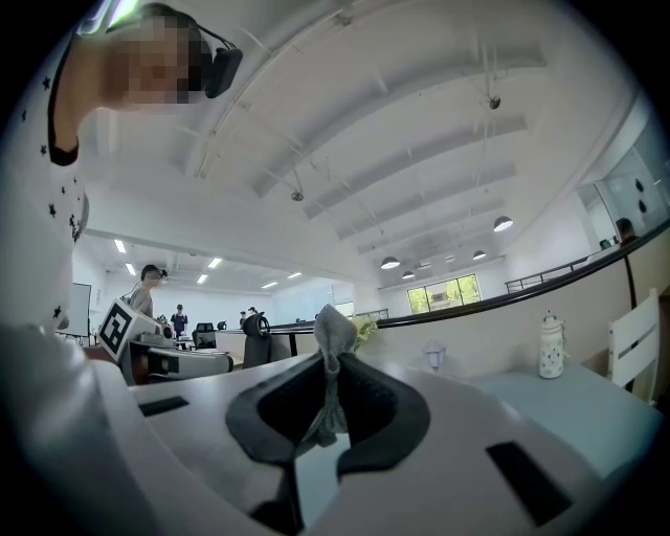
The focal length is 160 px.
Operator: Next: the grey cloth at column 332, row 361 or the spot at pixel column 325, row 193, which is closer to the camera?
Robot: The grey cloth at column 332, row 361
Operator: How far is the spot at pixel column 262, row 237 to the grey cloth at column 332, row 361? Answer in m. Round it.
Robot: 3.2 meters
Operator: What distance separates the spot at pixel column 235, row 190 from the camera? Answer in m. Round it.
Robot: 2.4 meters
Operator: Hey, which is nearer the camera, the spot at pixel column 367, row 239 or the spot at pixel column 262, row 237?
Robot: The spot at pixel column 262, row 237
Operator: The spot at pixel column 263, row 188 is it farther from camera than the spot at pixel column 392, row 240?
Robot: No
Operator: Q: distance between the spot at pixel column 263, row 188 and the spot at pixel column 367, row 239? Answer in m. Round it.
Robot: 3.5 meters
